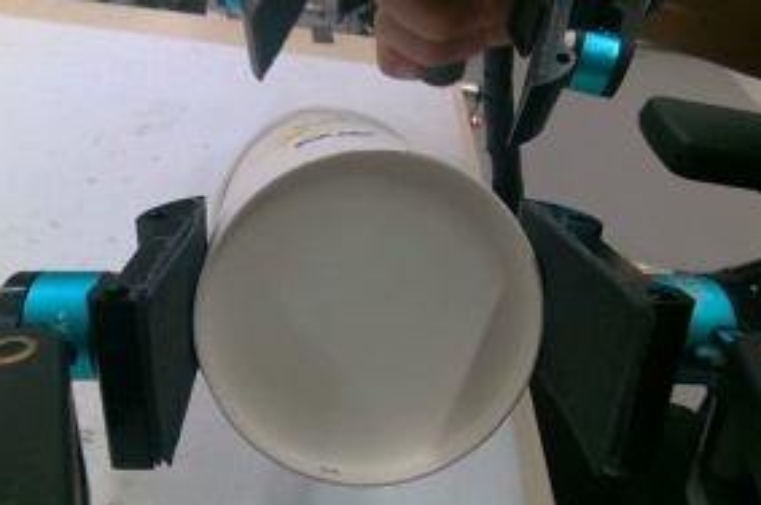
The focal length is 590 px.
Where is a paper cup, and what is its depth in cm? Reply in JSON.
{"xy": [369, 296], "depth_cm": 8.7}
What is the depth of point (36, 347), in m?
0.066
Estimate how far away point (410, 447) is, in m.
0.092
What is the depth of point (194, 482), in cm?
20.2
